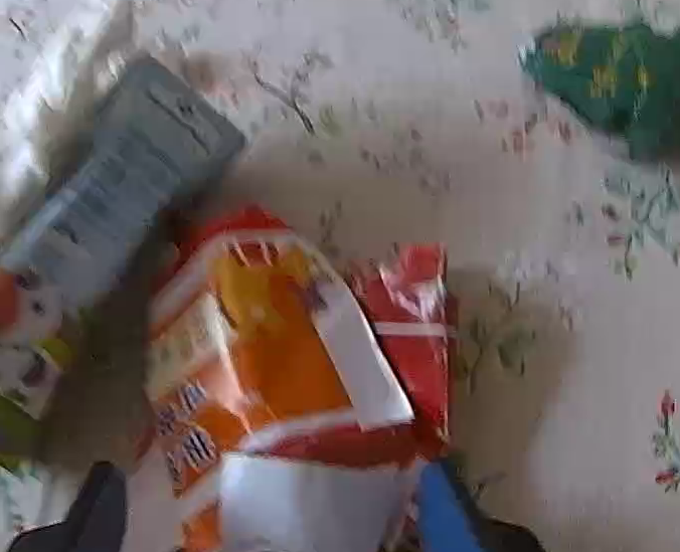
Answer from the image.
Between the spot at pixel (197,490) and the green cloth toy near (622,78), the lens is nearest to the spot at pixel (197,490).
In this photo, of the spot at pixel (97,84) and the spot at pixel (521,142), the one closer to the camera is the spot at pixel (97,84).
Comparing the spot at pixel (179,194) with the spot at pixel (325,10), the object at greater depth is the spot at pixel (325,10).
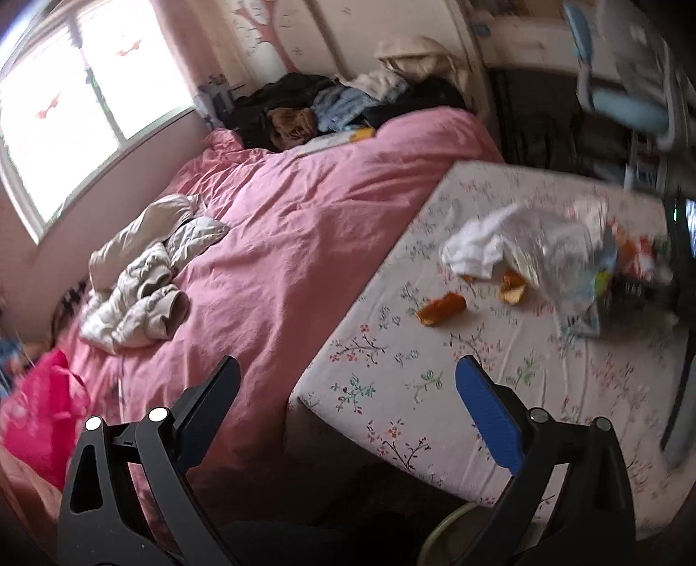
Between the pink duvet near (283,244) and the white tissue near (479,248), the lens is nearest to the white tissue.
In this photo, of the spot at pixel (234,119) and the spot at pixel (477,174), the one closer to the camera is the spot at pixel (477,174).
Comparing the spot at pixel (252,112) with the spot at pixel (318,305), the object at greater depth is the spot at pixel (252,112).
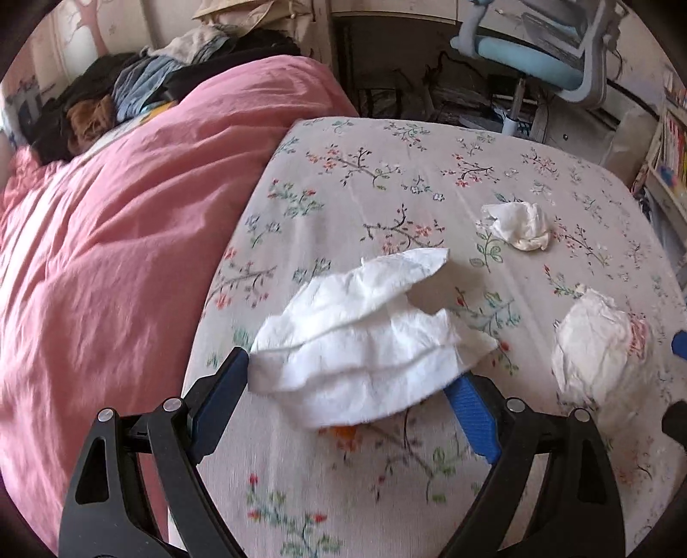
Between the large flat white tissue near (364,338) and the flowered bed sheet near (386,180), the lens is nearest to the large flat white tissue.
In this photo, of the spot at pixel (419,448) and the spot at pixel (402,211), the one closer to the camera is the spot at pixel (419,448).
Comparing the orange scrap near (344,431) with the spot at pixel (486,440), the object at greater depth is the orange scrap near (344,431).
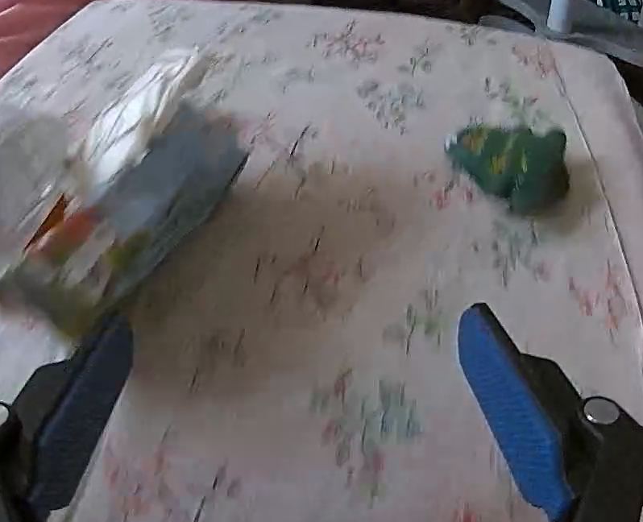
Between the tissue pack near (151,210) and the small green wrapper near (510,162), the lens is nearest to the tissue pack.
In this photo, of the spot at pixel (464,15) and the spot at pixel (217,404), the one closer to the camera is the spot at pixel (217,404).
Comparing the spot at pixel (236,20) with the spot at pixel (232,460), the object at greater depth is the spot at pixel (236,20).
